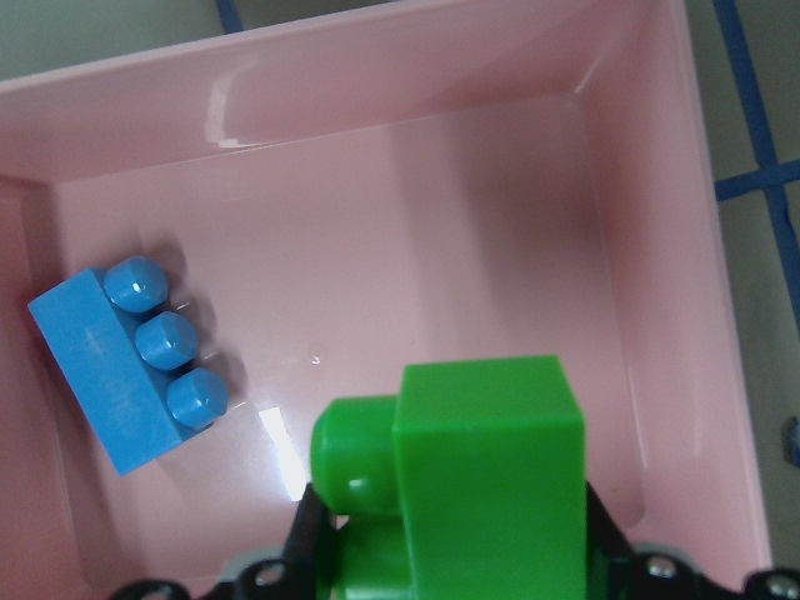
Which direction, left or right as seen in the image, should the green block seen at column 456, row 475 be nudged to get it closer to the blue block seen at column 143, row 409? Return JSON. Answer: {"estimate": "left"}
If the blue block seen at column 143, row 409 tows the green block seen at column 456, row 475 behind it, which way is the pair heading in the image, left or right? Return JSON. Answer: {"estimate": "left"}
